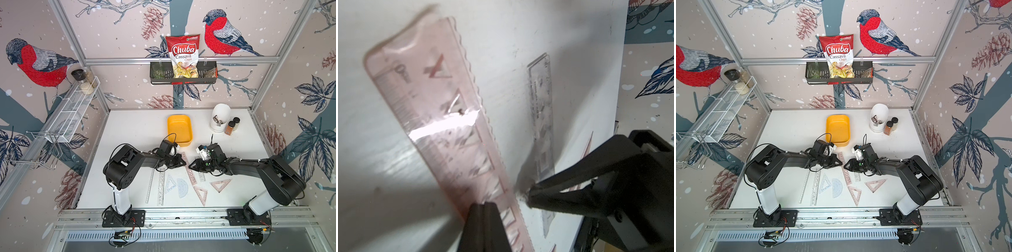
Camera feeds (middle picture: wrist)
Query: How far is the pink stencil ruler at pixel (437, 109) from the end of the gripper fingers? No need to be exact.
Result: 2 inches
